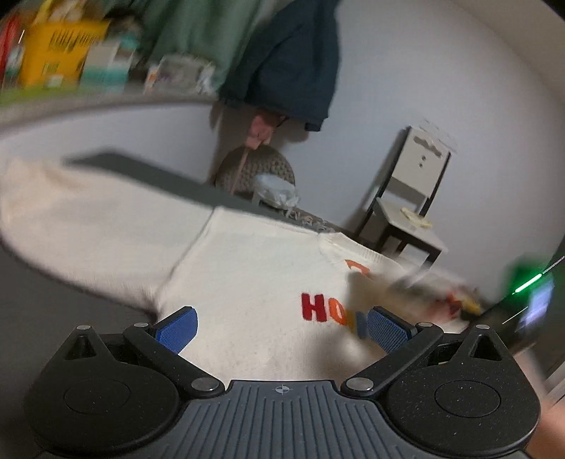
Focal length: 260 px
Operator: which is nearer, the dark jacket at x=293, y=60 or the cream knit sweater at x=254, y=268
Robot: The cream knit sweater
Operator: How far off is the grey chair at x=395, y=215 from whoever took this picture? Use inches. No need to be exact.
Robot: 52 inches
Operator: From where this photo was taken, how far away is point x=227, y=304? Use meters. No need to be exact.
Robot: 0.30 meters
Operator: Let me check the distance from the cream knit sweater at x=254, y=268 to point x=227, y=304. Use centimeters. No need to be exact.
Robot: 9 centimeters
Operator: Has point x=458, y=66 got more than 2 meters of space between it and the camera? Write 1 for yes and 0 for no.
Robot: 0
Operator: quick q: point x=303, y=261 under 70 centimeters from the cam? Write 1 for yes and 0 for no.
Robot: 1
